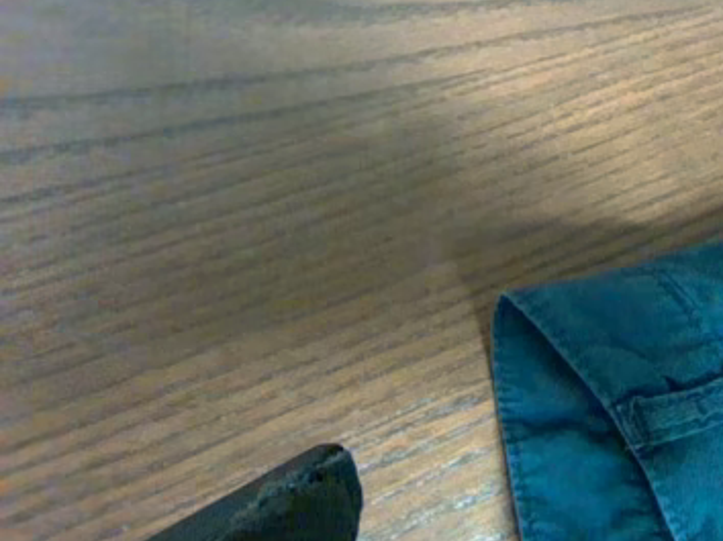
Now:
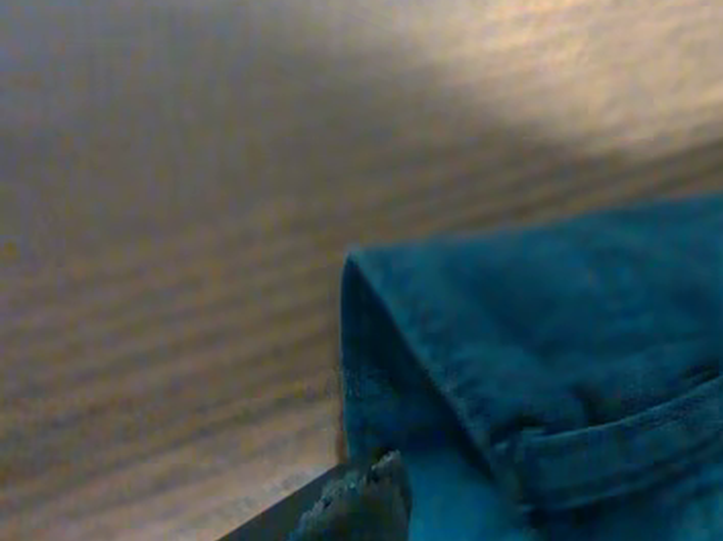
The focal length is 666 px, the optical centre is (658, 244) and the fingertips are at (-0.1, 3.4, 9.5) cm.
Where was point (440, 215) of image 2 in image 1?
[548, 266]
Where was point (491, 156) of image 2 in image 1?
[582, 221]
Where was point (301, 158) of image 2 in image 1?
[453, 233]
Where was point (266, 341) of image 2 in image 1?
[442, 361]
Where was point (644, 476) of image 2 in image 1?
[712, 422]
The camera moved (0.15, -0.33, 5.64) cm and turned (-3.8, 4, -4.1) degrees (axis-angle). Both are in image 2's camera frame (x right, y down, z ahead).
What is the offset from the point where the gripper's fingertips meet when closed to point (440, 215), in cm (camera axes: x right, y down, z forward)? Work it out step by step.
Match in image 1: (548, 266)
Lens distortion: small
With the camera's turn undone = (548, 266) rotated by (3.8, -4, 4.1) degrees = (500, 212)
Shift in x = 500 - 440 = 60 px
Pixels from centre = 500 - 658 = -158 px
Depth = (focal length * move right - pixels from centre * move ahead) / shift = (666 * 0.15 - (-158) * 5.64) / 60 = (99.9 - (-891.12)) / 60 = 991.02 / 60 = 16.5 cm
Right of the camera = (x - centre x) * depth / focal length = (440 - 658) * 16.5 / 666 = -5.4 cm
Down from the camera = (y - centre y) * depth / focal length = (215 - 244) * 16.5 / 666 = -0.7 cm
From the fingertips = (right, down, depth) - fingertips = (-5.4, -0.7, 16.5) - (-0.1, 3.4, 9.5) = (-5.3, -4.1, 7.0) cm
Between the fingers? no
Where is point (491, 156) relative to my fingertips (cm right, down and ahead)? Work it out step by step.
Match in image 1: (582, 221)
Lens distortion: small
With the camera's turn undone = (582, 221) rotated by (3.8, -4, 4.1) degrees = (537, 169)
Shift in x = 537 - 491 = 46 px
Pixels from centre = 537 - 658 = -121 px
Depth = (focal length * move right - pixels from centre * move ahead) / shift = (666 * 0.15 - (-121) * 5.64) / 46 = (99.9 - (-682.44)) / 46 = 782.34 / 46 = 17.0 cm
Right of the camera = (x - centre x) * depth / focal length = (491 - 658) * 17.0 / 666 = -4.3 cm
Down from the camera = (y - centre y) * depth / focal length = (156 - 244) * 17.0 / 666 = -2.2 cm
From the fingertips = (right, down, depth) - fingertips = (-4.3, -2.2, 17.0) - (-0.1, 3.4, 9.5) = (-4.2, -5.6, 7.5) cm
Between the fingers? no
